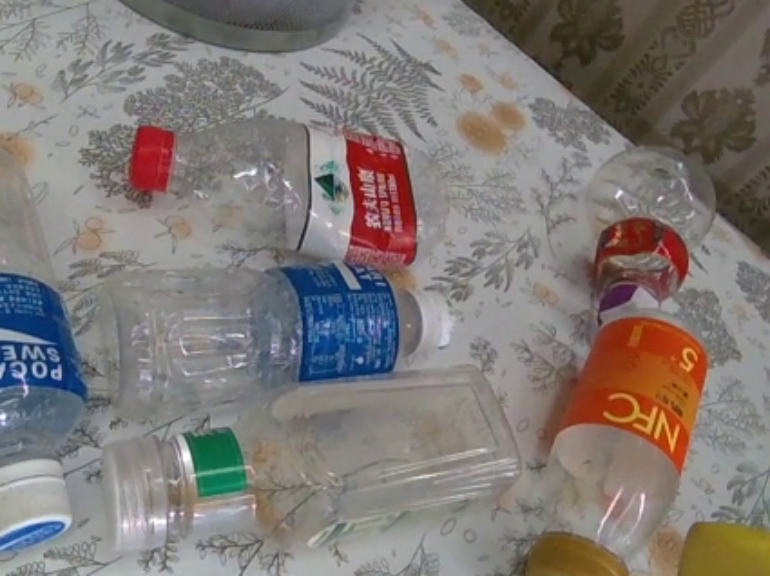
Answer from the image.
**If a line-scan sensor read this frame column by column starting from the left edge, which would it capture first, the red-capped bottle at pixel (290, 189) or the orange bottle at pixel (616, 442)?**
the red-capped bottle

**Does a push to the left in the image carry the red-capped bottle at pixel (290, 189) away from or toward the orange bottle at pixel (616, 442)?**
away from

